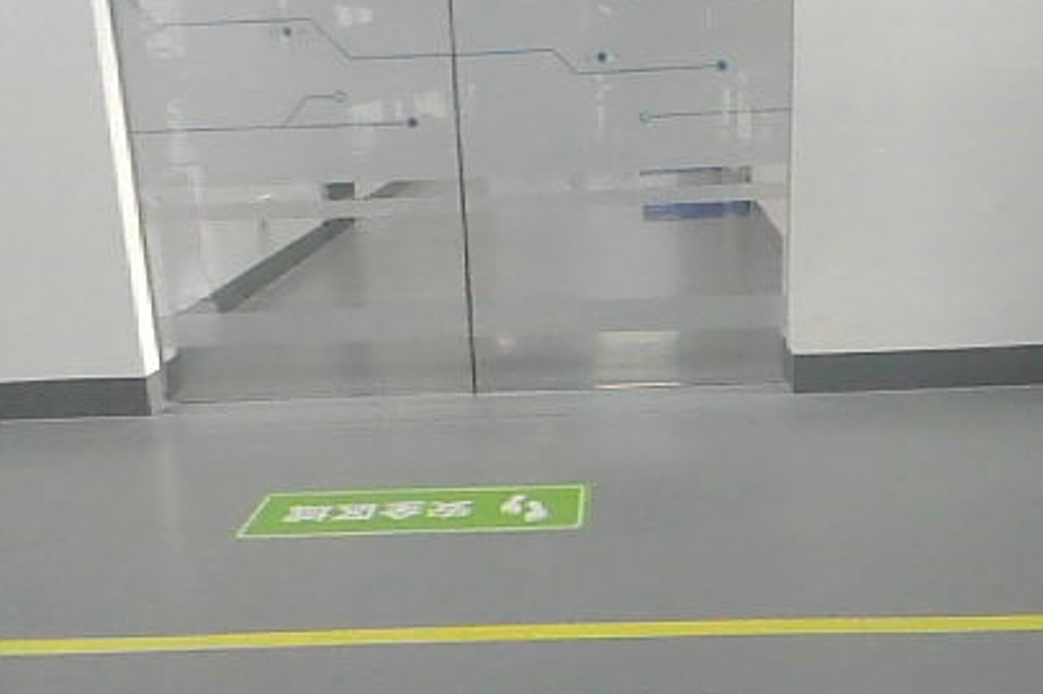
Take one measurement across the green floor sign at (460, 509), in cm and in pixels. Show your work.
True size ≈ 73.0 cm
Edge pixels: (252, 516), (586, 506)
Size in the image = √((586 - 252)² + (516 - 506)²) = 334 px
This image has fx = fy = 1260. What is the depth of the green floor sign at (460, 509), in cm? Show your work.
Depth = focal length × true size / size in the image = 1260 × 73.0 / 334 = 275.4 cm
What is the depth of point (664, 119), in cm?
328.6
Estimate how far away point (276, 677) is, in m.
2.065
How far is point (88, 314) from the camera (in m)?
3.460
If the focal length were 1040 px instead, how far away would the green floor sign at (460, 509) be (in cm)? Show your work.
Depth = focal length × true size / size in the image = 1040 × 73.0 / 334 = 227.3 cm
